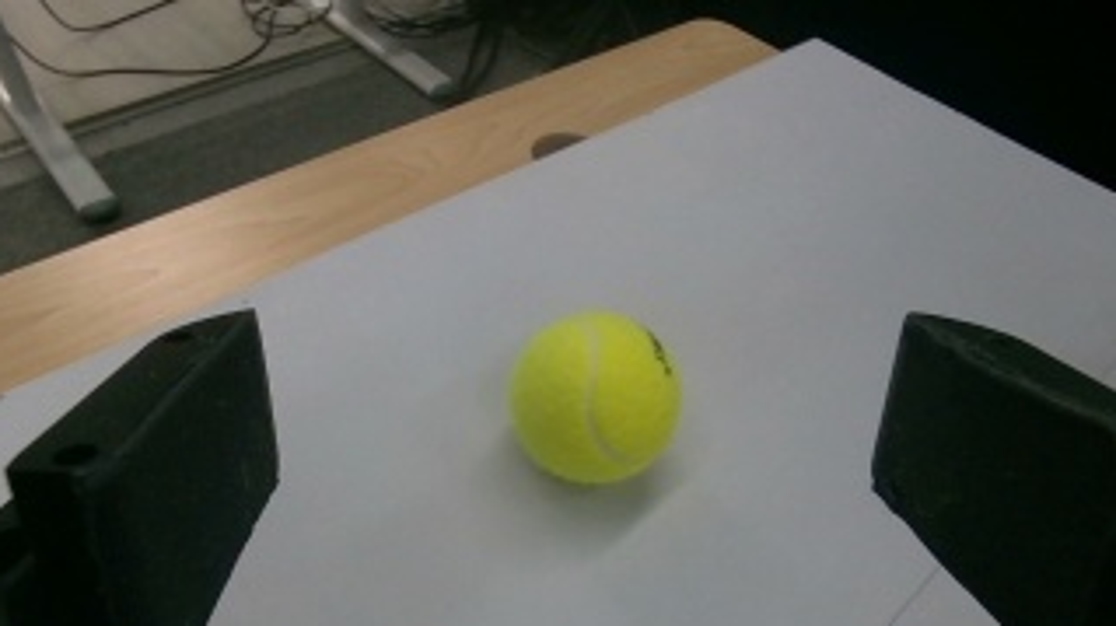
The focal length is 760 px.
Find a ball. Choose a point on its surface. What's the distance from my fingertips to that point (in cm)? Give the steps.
Where the fingertips would meet: pixel (561, 386), depth ≈ 10.8 cm
Ball: pixel (596, 396), depth ≈ 26.7 cm
Forward = object depth - fingertip depth = 26.7 - 10.8 = 15.9 cm
Right of the fingertips ≈ 1.9 cm
Down from the fingertips ≈ -0.3 cm
Distance = √(forward² + right² + down²) = √(15.9² + 1.9² + (-0.3)²) = 16.0 cm
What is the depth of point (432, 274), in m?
0.379
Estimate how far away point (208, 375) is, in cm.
8.4
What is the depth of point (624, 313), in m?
0.375
